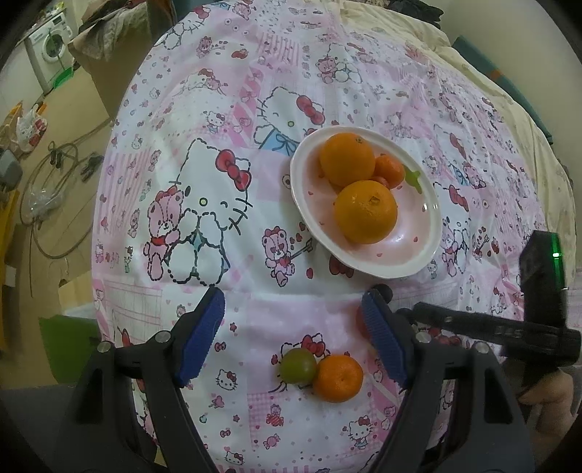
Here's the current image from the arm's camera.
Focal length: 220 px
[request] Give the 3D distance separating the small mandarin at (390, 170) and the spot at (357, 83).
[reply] roughly 0.181 m
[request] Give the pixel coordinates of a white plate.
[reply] (427, 251)
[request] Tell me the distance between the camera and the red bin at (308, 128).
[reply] The camera can't see the red bin from here.
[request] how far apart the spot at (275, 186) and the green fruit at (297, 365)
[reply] roughly 0.165 m
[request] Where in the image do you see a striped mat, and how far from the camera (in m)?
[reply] I can't answer that: there isn't a striped mat in the photo.
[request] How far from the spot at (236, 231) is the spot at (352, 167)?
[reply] roughly 0.131 m
